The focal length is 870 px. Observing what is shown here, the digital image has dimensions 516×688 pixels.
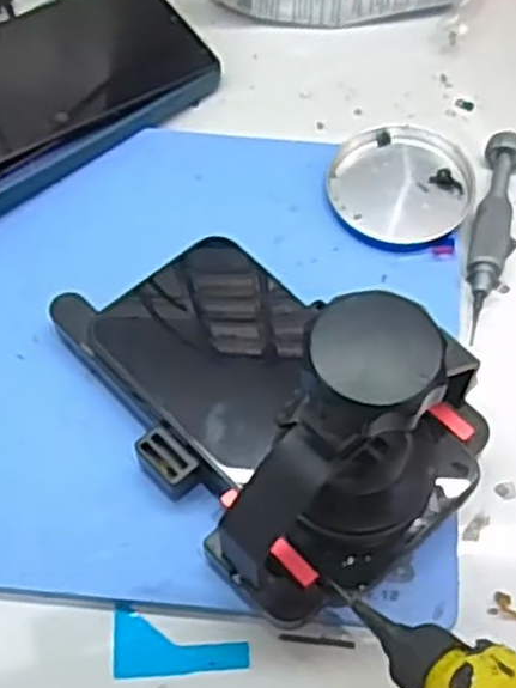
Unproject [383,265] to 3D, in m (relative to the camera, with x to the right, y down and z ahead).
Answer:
(0.054, -0.033, 0.378)

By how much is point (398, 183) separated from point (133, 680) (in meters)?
0.240

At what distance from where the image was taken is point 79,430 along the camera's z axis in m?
0.340

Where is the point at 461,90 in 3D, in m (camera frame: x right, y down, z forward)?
(0.101, -0.124, 0.442)

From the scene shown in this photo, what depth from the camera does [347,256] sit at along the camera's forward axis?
1.247ft

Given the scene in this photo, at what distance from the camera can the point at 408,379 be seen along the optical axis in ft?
0.743

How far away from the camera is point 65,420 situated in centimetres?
34.3

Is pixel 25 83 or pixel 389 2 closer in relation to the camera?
pixel 389 2

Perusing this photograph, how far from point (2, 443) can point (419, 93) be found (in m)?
0.262

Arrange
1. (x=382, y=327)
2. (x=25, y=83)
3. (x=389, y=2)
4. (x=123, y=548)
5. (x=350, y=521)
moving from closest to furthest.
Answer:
(x=382, y=327) < (x=350, y=521) < (x=123, y=548) < (x=389, y=2) < (x=25, y=83)

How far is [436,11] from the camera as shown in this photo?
0.461m

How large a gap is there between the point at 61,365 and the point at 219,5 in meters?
0.225

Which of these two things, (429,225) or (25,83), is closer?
(429,225)

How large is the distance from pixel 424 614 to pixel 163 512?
103mm

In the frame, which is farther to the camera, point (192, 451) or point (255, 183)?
point (255, 183)

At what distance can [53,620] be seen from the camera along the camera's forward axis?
0.306m

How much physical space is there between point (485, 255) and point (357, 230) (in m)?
0.056

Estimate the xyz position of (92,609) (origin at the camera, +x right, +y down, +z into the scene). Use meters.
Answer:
(-0.060, 0.096, 0.309)

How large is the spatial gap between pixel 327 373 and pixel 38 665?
6.26 inches

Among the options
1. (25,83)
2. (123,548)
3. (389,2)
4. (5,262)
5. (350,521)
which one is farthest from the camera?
(25,83)

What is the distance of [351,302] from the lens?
24.1cm

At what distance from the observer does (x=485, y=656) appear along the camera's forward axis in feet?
0.724

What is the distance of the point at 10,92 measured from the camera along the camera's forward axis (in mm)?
787
